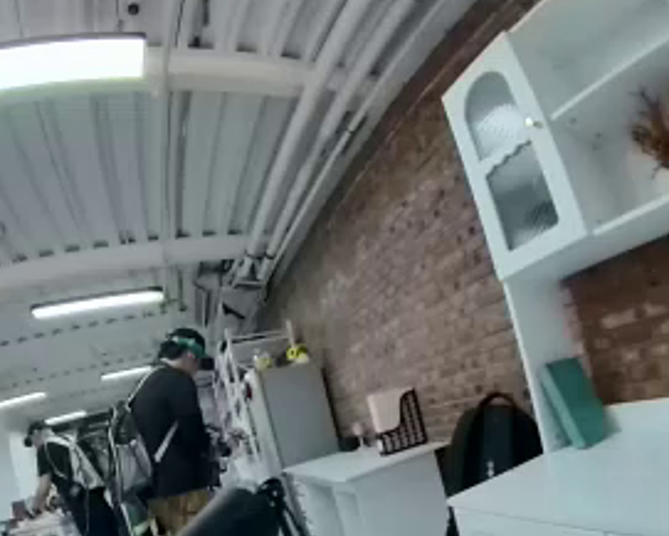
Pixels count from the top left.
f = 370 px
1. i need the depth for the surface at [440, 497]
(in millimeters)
1500 millimeters
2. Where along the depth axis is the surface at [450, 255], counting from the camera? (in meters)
1.636 meters
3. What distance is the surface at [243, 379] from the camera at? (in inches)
121.6 inches
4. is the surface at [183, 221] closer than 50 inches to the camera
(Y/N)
N
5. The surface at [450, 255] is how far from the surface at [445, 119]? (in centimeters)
61.1 centimeters
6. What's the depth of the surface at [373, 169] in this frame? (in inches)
87.7 inches
